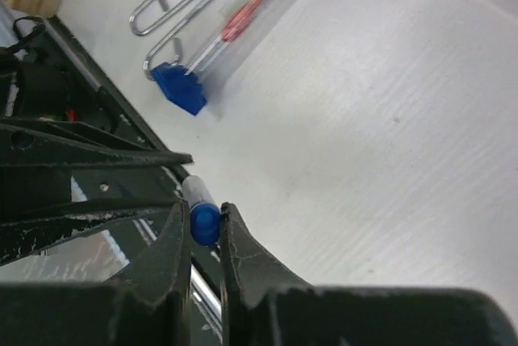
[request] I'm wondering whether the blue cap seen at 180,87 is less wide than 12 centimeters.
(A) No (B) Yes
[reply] (B) Yes
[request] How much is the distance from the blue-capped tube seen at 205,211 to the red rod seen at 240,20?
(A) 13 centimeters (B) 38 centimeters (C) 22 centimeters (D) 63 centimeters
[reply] (C) 22 centimeters
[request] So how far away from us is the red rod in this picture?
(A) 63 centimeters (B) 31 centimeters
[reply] (B) 31 centimeters
